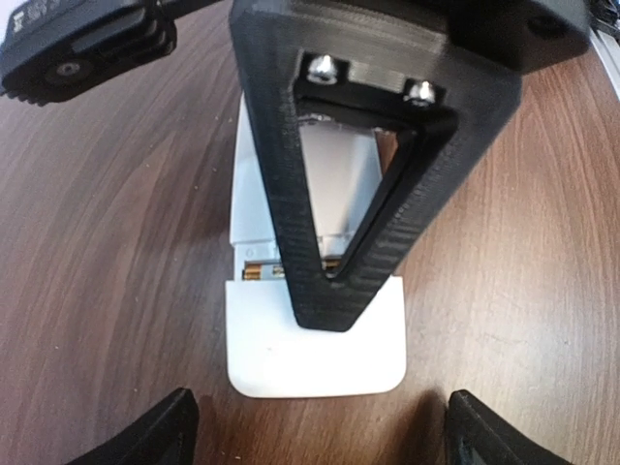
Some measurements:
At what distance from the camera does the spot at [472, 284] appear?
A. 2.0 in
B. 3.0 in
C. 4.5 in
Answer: C
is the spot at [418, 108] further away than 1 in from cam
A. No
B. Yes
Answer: B
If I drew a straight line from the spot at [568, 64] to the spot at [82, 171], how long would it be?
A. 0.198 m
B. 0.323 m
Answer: B
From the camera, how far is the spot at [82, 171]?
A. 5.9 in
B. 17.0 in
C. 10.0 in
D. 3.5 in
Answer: A
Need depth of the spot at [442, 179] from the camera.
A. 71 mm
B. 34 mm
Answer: A
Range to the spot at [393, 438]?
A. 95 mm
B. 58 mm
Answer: A
